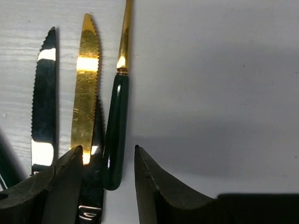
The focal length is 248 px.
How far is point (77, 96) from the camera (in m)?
0.173
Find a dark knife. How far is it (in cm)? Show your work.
Pixel: (43, 98)
Endpoints: (33, 100), (57, 100)
Size in pixels = 57 − 33 = 24 px
Actual size ≈ 1.8 cm
Depth = focal length × actual size ÷ size in pixels = 248 × 1.8 ÷ 24 = 18.6 cm
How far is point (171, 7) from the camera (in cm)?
15.7
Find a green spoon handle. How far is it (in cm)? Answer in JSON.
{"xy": [117, 130], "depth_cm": 17.0}
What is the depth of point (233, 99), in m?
0.164
